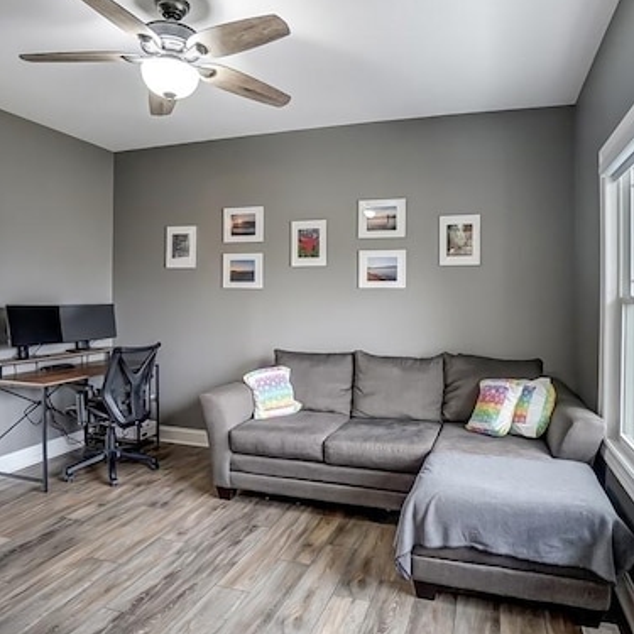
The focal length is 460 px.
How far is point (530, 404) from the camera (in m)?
2.87
